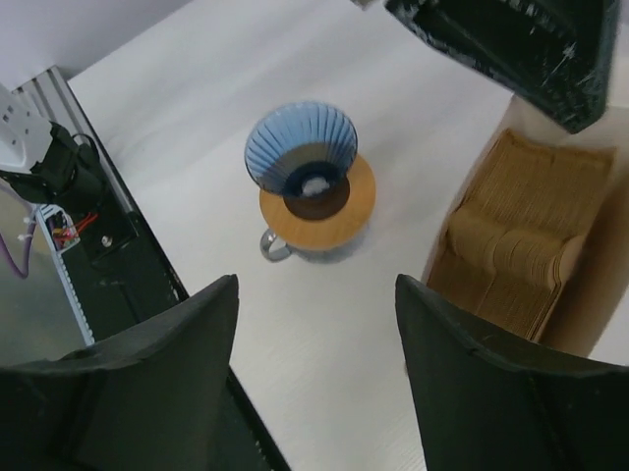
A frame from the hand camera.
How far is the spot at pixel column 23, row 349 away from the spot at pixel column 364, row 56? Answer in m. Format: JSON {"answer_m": 0.621}
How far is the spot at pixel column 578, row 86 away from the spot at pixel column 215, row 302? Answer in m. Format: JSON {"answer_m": 0.151}
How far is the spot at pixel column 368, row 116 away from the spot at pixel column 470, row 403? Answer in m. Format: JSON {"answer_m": 0.508}
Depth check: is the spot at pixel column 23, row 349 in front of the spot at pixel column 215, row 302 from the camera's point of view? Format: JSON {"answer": false}
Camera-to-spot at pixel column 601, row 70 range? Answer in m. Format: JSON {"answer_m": 0.137}
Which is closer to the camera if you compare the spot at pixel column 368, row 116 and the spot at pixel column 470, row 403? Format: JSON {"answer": "spot at pixel column 470, row 403"}
